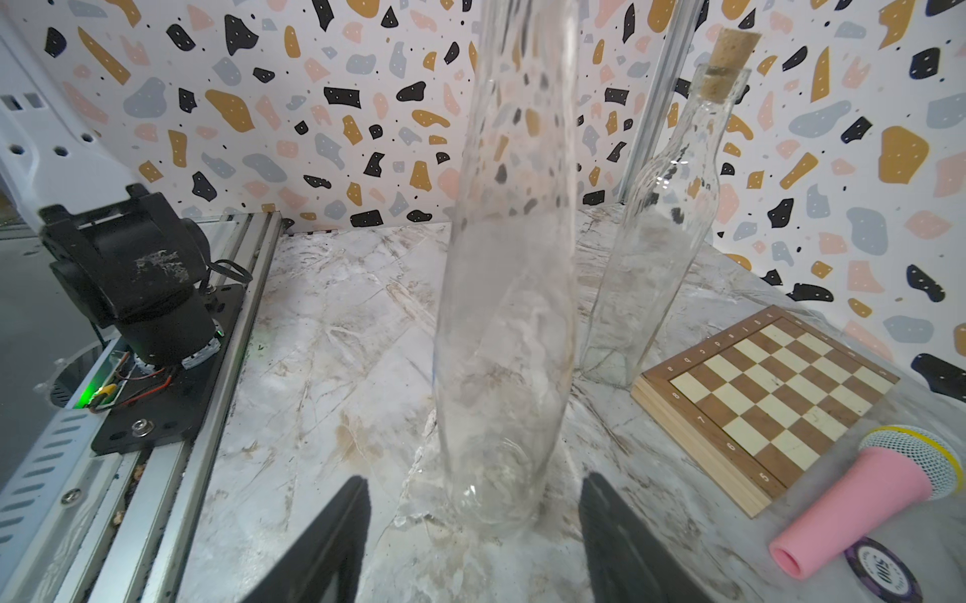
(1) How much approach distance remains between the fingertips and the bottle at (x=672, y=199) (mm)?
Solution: Along the tool axis, the bottle at (x=672, y=199) sits beyond the tool tip by 184 mm.
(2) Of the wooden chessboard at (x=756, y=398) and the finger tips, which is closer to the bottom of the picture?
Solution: The finger tips are nearer the bottom of the picture than the wooden chessboard at (x=756, y=398).
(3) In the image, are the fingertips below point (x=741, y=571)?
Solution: No.
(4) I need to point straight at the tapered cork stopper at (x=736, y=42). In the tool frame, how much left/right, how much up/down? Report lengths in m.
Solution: To line the gripper up with the tapered cork stopper at (x=736, y=42) in its own frame, it should move 0.148 m to the right and 0.125 m up.
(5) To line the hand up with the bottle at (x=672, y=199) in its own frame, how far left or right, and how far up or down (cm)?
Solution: The alignment correction needed for the bottle at (x=672, y=199) in the tool frame is 13.8 cm to the right and 4.0 cm up.
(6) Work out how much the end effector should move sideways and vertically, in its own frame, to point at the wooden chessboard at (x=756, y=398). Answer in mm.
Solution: Aligning the claw with the wooden chessboard at (x=756, y=398) in the tool frame takes 252 mm to the right and 123 mm down.
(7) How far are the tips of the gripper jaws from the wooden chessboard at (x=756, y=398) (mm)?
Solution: Distance from the claw tips to the wooden chessboard at (x=756, y=398) is estimated at 330 mm.
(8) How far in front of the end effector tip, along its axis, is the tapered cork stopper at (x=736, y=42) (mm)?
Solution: Ignoring sideways offset, the tapered cork stopper at (x=736, y=42) is ahead of the fingertips along the gripper's pointing direction by 174 mm.
